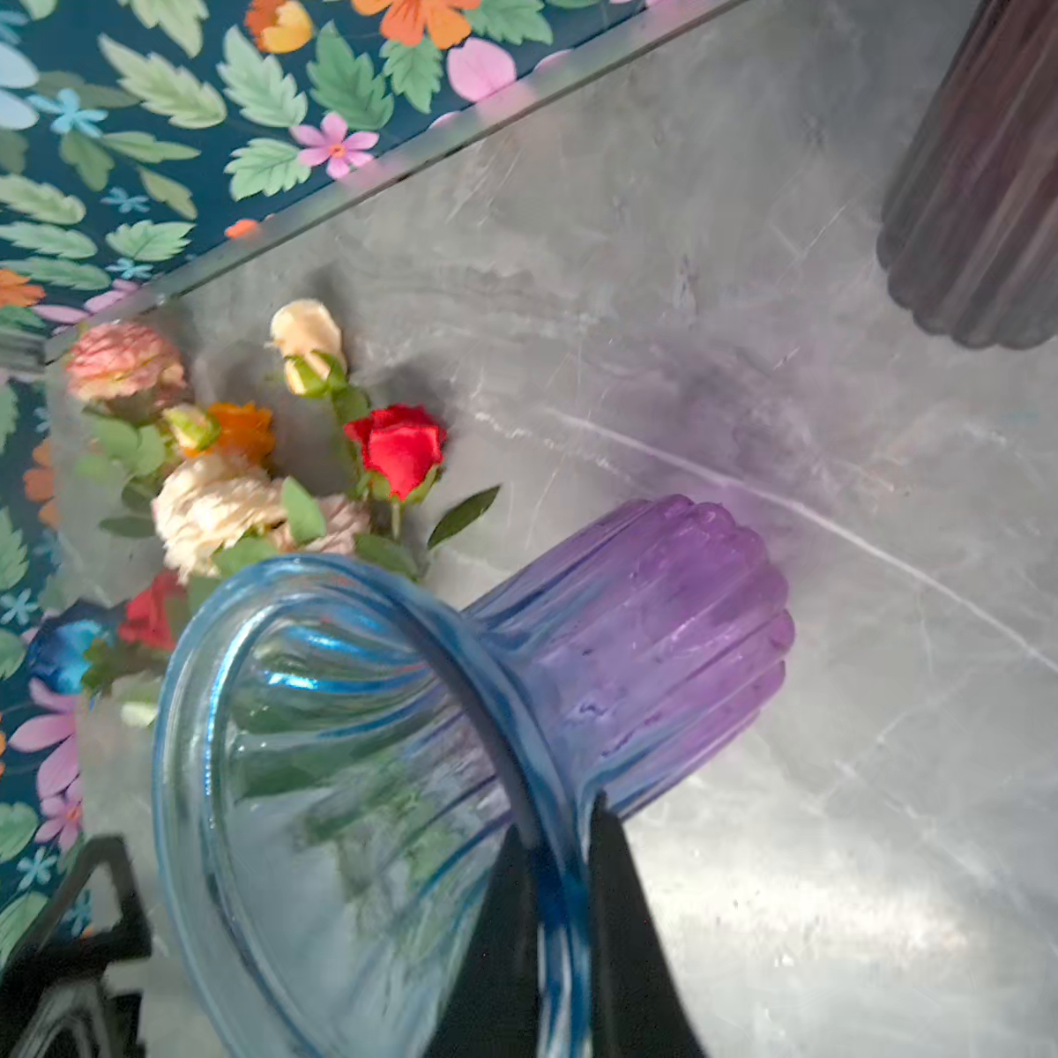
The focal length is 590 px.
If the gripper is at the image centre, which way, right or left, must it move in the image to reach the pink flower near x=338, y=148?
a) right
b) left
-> b
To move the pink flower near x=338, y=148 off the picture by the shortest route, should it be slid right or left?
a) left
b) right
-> a
